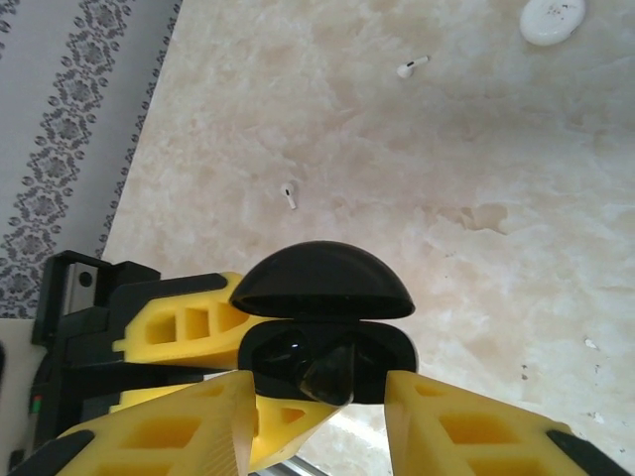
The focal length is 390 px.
**I need to know which is nearer the camera, the white round puck at [553, 20] or the black earbud at [332, 372].**
the black earbud

**Compared with the spot at [621, 163], is the white earbud at [412, 66] closer to the camera? True or false?**
false

**What's the depth to the marble table at [476, 149] in centimeters?**
36.4 cm

**How long would a straight line from the white earbud at [412, 66] to the spot at [532, 264] be in centimeters?**
22.9 cm

**Which is closer to where the photo was taken from, the spot at [207, 360] or the spot at [386, 206]?**
the spot at [207, 360]

**I'd like the distance from the camera to the spot at [532, 264]. In centimeters, please.**
32.8 cm

**Camera-to-spot at [149, 140] range in centimeters?**
59.0 cm

